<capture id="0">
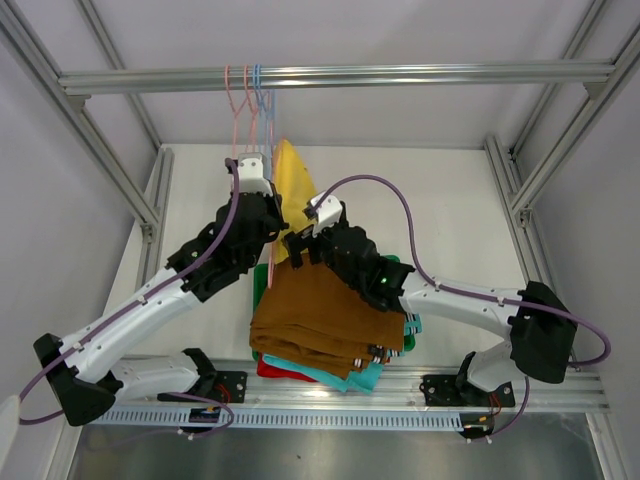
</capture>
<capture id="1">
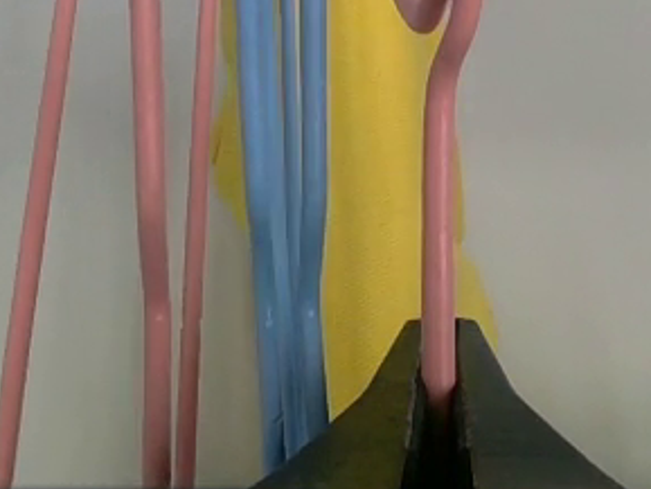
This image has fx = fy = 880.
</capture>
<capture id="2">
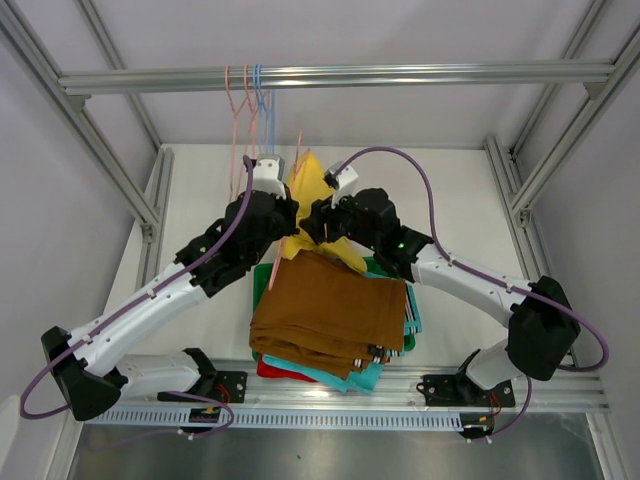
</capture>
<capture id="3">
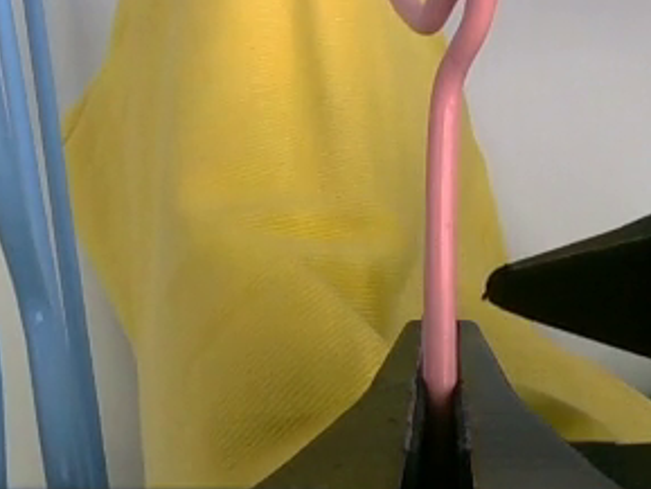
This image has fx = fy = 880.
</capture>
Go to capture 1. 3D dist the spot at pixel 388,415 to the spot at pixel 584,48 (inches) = 21.1
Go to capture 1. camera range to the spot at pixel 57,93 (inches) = 21.2
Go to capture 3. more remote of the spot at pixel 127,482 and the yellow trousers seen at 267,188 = spot at pixel 127,482
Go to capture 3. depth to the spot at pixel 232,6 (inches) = 10.1
